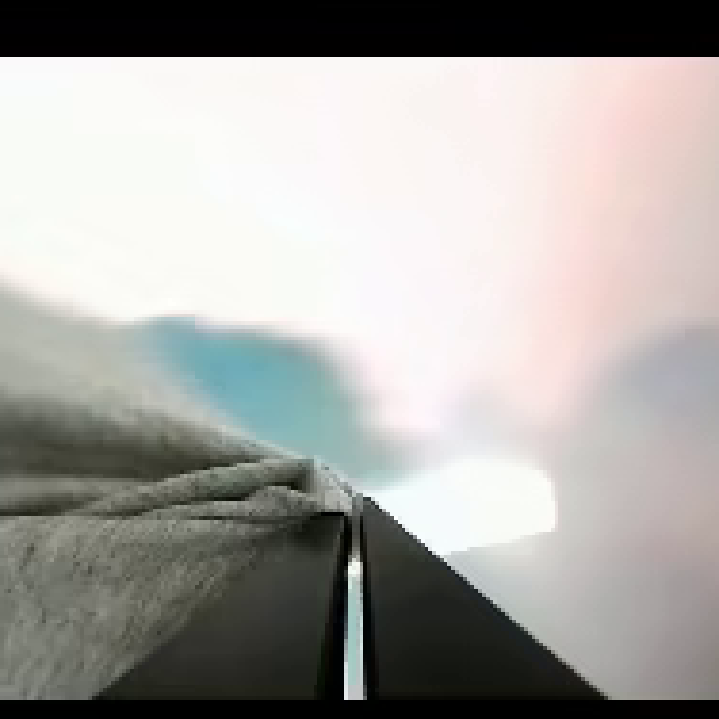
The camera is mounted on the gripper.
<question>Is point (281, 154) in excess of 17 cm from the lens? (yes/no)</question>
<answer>yes</answer>
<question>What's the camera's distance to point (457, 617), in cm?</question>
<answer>around 11.7 cm</answer>
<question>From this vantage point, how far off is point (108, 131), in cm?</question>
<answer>around 35.4 cm</answer>
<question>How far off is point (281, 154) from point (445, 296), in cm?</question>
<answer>around 8.3 cm</answer>
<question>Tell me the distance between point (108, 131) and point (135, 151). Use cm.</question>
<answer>around 1.2 cm</answer>
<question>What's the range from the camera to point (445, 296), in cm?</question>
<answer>around 35.8 cm</answer>
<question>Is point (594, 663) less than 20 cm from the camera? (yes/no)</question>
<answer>no</answer>
